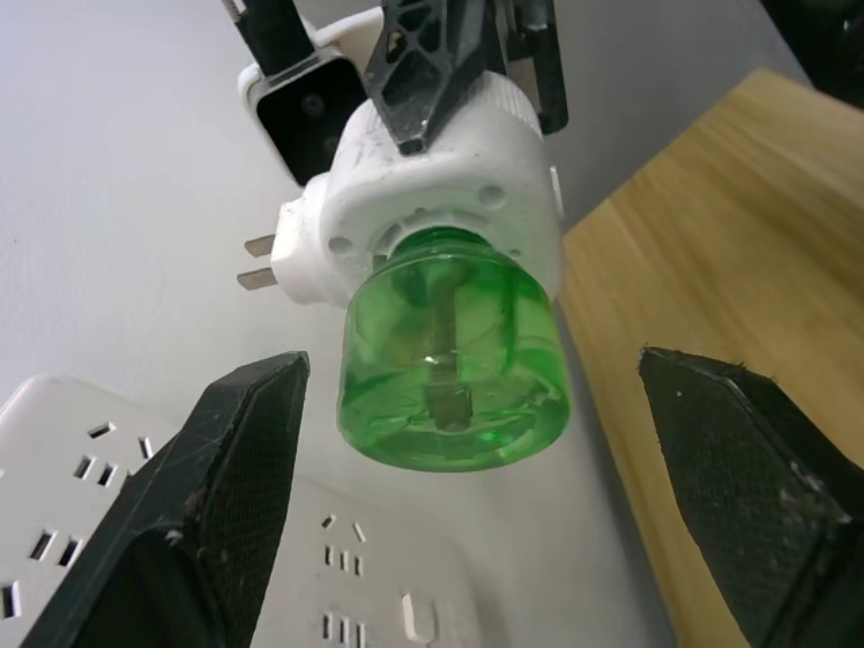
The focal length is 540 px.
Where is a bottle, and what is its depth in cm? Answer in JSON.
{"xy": [454, 371], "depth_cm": 9.3}
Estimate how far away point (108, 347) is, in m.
0.229
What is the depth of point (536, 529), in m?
0.328
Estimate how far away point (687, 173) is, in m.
0.446
